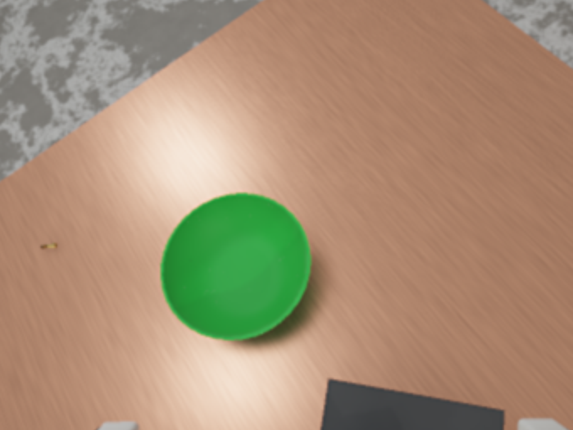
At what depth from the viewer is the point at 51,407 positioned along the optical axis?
44.8 centimetres

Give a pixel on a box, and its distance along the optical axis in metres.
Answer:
(410,425), 0.350 metres

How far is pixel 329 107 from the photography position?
53.7 cm

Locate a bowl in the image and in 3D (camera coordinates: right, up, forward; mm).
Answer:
(235, 267), at (-51, -52, 474)

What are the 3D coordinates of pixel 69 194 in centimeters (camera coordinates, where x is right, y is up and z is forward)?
(-24.9, 2.3, 54.7)

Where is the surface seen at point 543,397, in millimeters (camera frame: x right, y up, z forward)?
(210, -149, 389)

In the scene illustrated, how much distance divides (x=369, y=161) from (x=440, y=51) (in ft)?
0.497

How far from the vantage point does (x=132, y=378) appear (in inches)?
17.62

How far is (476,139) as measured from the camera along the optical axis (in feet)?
1.618

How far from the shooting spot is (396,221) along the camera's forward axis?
1.544 feet

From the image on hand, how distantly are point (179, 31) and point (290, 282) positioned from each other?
132.2 cm

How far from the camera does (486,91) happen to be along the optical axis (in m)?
0.513

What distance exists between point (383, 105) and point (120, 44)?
129.9cm

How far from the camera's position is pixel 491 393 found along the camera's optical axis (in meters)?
0.395

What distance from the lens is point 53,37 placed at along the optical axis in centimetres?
164.0
